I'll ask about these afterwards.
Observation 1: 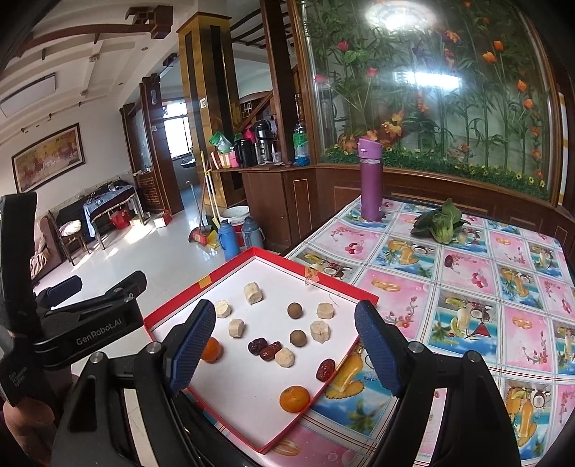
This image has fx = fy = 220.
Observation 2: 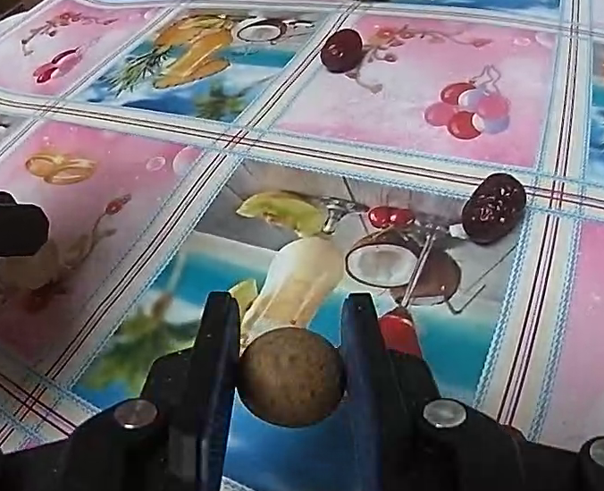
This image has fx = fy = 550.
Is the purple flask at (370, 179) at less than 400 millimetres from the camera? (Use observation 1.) no
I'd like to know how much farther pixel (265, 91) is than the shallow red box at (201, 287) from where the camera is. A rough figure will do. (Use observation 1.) It's 4238 millimetres farther away.
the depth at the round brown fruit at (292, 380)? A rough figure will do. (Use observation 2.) 114 millimetres, roughly.
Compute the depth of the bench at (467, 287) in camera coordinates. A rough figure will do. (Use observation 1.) Close to 296 millimetres.
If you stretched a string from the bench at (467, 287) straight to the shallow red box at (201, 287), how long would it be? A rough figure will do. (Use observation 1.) It comes to 481 millimetres.
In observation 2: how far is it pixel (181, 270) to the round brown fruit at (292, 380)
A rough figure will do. Close to 104 millimetres.
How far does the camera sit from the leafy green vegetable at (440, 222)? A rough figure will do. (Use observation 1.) The leafy green vegetable at (440, 222) sits about 400 millimetres away.
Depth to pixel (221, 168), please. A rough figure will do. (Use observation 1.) It's 1900 millimetres away.
